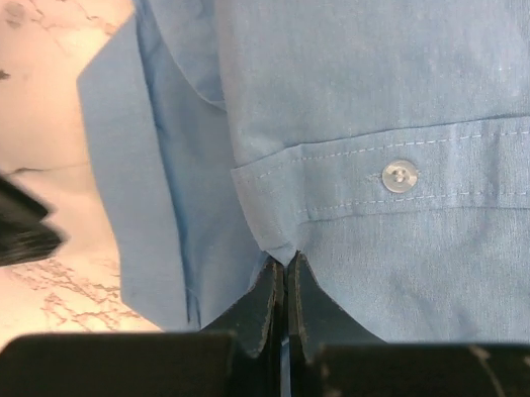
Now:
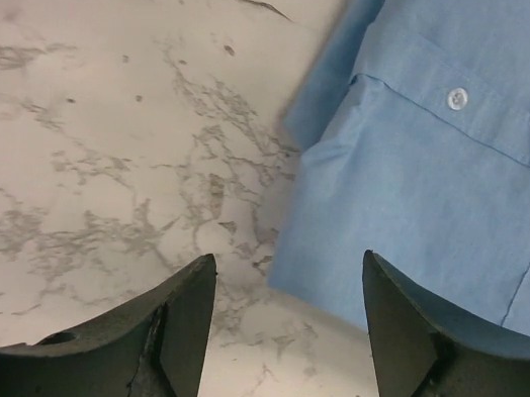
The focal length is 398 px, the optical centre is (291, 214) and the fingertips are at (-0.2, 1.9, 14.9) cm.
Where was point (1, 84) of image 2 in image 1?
out of view
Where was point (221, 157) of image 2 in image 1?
[69, 318]
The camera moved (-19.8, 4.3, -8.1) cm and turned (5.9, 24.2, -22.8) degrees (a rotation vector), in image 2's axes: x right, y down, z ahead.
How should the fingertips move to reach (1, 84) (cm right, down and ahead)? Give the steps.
Match in image 1: out of view, so can't triangulate
Depth by eye ≈ 21.7 cm
Right of the camera ≈ -16.1 cm
Down from the camera ≈ -7.2 cm
Offset = (right, down, depth) - fingertips = (-16.1, -7.2, 21.7) - (-0.2, 1.9, 14.9) = (-15.9, -9.1, 6.8) cm
Between the fingers? no
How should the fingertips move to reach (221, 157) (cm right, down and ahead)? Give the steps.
Match in image 1: (69, 318)
Lens distortion: small
Without the rotation = (69, 318) rotated by (-5.9, -24.2, 22.8) degrees = (-307, 235)
Shift in x = -307 - 221 = -528 px
Pixels from centre = -307 - 291 = -598 px
Depth = (focal length × move right - pixels from centre × move ahead) / shift = (398 × (-19.8) - (-598) × (-8.1)) / (-528) = (-7880.4 - 4843.8) / (-528) = -12724.2 / (-528) = 24.1 cm
Right of the camera = (x - centre x) × depth / focal length = (221 - 291) × 24.1 / 398 = -4.2 cm
Down from the camera = (y - centre y) × depth / focal length = (157 - 214) × 24.1 / 398 = -3.5 cm
Offset = (right, down, depth) - fingertips = (-4.2, -3.5, 24.1) - (-0.2, 1.9, 14.9) = (-4.0, -5.4, 9.2) cm
Between the fingers? no
